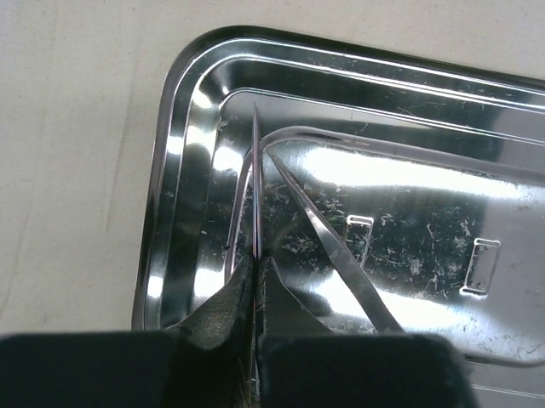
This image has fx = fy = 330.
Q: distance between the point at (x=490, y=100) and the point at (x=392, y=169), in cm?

5.1 cm

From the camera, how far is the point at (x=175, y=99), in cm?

14.2 cm

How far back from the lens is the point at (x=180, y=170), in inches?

5.8 in

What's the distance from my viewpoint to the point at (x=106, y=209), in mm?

149 mm

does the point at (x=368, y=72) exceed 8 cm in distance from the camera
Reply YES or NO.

YES

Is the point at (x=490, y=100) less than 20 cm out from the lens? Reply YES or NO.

YES

